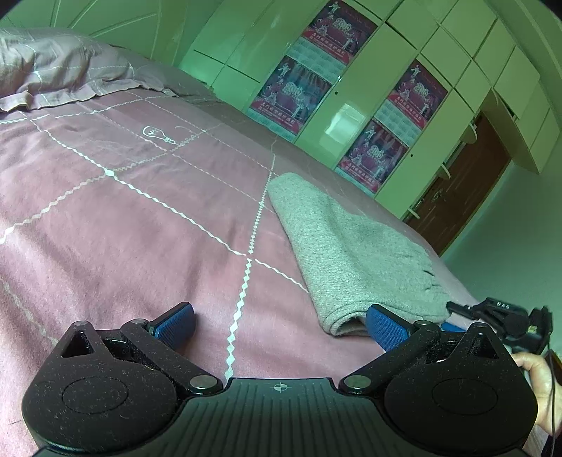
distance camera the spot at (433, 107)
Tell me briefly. I'd estimate 160.0 centimeters.
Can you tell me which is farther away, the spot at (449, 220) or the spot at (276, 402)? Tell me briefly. the spot at (449, 220)
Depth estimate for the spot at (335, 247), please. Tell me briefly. The spot at (335, 247) sits about 24.3 centimeters away.
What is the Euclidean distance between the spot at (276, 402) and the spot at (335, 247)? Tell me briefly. 19.9 centimeters
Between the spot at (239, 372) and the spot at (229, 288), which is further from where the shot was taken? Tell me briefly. The spot at (229, 288) is further away.
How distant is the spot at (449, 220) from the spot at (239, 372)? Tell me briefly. Roughly 315.2 centimeters.
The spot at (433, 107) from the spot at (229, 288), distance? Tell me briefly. Around 217.3 centimeters.
